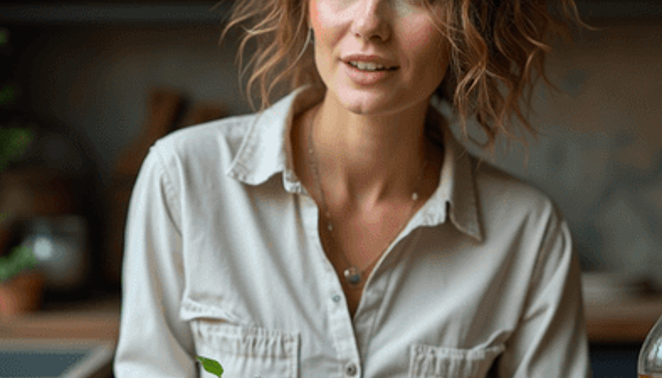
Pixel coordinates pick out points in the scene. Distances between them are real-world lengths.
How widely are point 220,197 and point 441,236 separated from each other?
315 mm

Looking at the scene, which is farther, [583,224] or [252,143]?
[583,224]

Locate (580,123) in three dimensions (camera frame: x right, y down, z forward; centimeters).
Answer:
(69, -18, 360)

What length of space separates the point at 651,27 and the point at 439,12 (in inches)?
81.5

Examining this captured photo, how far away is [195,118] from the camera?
3.48 meters

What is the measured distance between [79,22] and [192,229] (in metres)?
1.87

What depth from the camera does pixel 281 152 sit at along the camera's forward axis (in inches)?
71.4

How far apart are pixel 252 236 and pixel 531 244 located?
0.40 meters

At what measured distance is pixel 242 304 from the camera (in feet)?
5.80

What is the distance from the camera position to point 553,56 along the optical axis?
3.56 metres

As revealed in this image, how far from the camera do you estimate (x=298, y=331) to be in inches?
69.3

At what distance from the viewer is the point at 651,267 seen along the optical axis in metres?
3.60

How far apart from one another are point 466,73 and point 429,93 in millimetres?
56

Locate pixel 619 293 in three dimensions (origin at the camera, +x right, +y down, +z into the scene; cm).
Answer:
(72, 26, 322)

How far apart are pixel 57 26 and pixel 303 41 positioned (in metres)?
1.87

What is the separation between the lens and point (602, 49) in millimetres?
3586

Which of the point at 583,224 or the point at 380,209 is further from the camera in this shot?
the point at 583,224

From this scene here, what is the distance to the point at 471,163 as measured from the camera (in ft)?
6.27

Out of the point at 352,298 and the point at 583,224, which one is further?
the point at 583,224

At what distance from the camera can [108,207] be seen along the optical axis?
359 centimetres

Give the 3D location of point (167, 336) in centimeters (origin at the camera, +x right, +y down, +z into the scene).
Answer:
(-22, 20, 174)
